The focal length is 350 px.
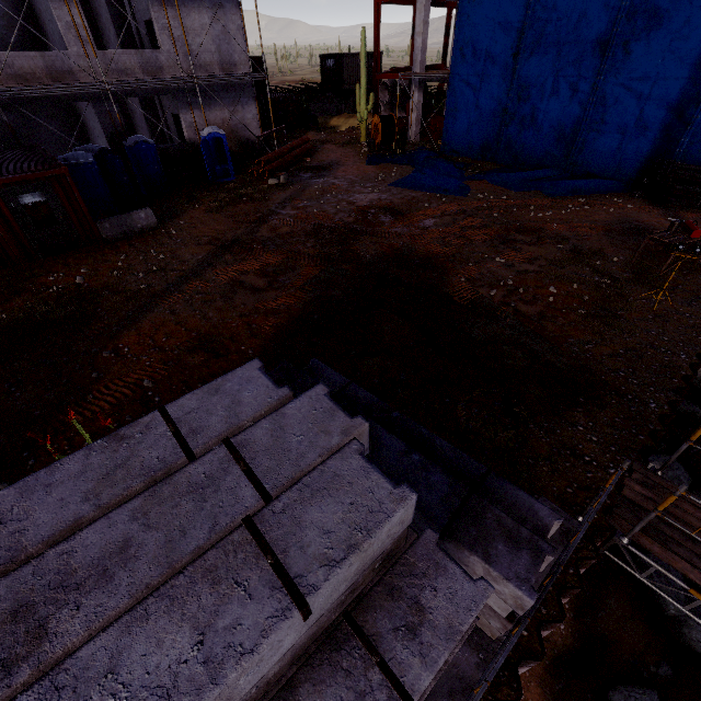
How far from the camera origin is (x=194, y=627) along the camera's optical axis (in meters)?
1.70

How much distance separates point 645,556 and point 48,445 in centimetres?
900

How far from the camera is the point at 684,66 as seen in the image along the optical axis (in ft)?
44.4

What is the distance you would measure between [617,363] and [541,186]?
474 inches

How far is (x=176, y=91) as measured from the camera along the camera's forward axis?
1836cm

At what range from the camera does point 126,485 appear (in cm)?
227

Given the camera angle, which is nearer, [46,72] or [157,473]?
[157,473]

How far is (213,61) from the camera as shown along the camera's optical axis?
18797mm

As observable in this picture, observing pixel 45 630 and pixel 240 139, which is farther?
pixel 240 139

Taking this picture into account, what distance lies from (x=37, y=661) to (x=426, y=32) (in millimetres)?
30311

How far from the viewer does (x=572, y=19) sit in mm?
15297

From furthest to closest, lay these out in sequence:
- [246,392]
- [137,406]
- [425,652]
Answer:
[137,406] > [246,392] > [425,652]

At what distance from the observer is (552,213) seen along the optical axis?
14.1 m

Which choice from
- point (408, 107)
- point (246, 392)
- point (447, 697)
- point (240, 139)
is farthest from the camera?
point (408, 107)

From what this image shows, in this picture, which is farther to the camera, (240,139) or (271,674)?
(240,139)

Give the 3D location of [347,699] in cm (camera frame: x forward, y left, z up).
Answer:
(203, 2, -202)

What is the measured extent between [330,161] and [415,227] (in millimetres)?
11584

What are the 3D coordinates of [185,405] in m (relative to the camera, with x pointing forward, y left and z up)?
(2.78, 1.31, -0.44)

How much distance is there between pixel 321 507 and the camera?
2.13m

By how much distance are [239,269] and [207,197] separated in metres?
8.18

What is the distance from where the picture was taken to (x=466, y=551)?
10.9 ft

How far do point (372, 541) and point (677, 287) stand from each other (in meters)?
12.1

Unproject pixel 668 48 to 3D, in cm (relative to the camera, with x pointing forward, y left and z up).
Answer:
(1364, -1238, 1174)
